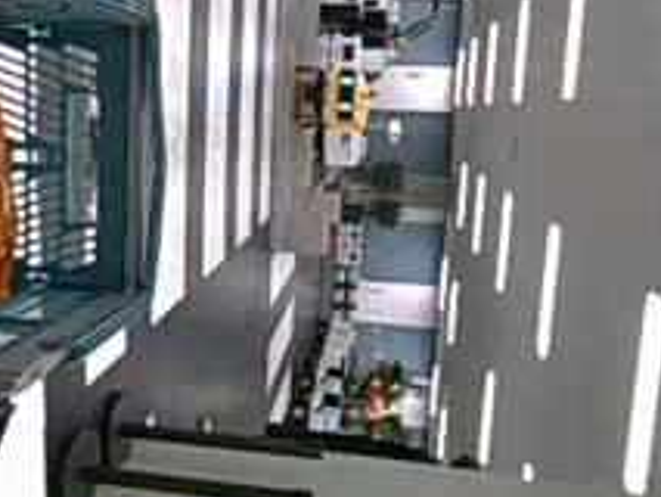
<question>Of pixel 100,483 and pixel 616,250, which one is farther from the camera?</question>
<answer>Pixel 616,250</answer>
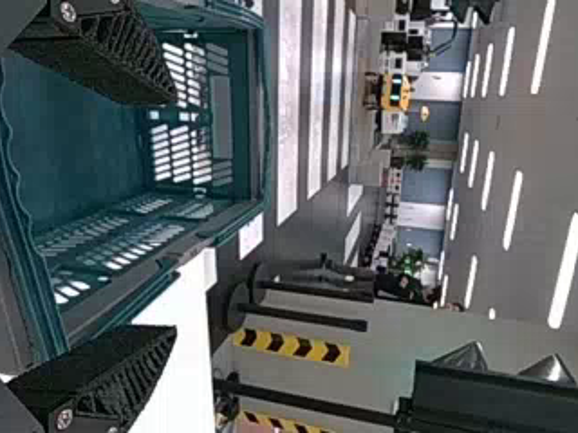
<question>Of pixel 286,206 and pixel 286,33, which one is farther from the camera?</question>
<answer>Pixel 286,206</answer>
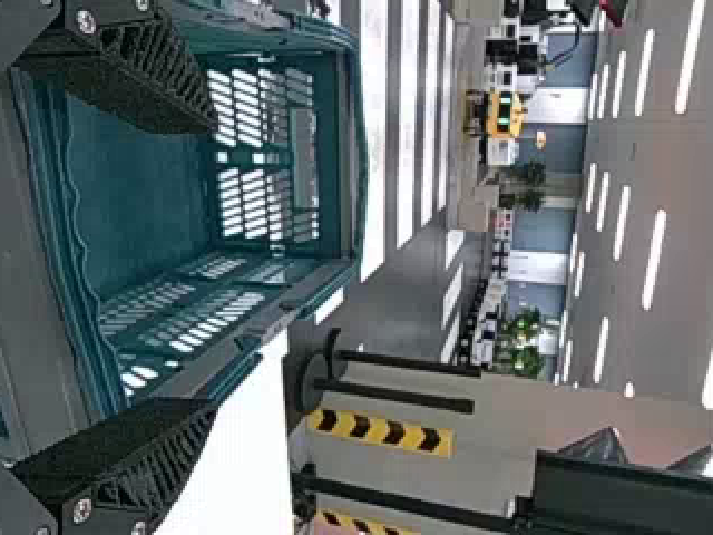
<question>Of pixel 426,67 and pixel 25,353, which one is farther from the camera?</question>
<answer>Pixel 426,67</answer>
